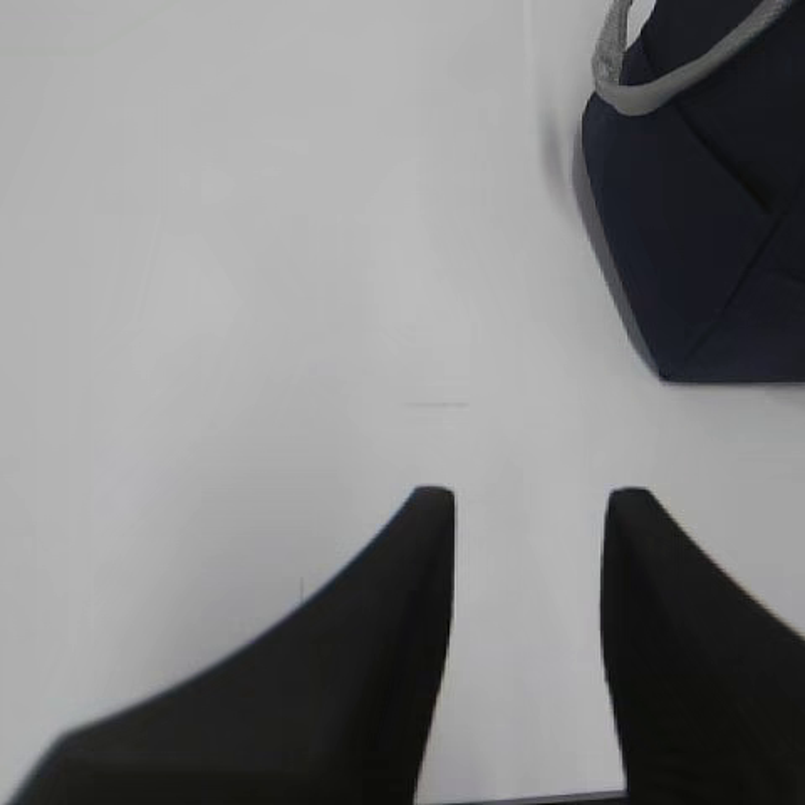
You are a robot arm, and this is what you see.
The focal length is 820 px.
The planar move that aligns the end effector with the bag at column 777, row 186 is 3.9 inches to the right and 1.0 inches up.
The estimated depth of the bag from the camera is 13.4 inches.
